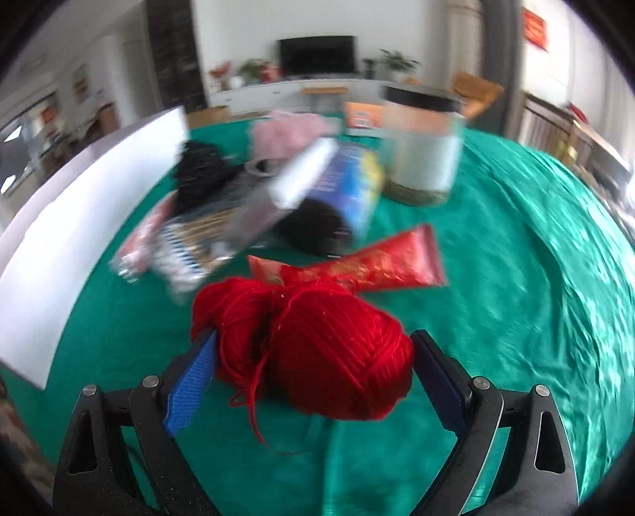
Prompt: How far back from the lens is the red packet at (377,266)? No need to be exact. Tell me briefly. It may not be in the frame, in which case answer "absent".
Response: Roughly 14 cm.

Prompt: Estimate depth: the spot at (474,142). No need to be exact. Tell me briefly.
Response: Looks like 37 cm.

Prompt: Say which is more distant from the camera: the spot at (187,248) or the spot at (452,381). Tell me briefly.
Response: The spot at (187,248) is further away.

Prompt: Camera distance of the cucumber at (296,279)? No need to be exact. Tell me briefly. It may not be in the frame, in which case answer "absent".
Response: absent

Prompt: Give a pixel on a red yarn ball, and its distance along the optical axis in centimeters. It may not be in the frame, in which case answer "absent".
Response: (318,349), 9 cm

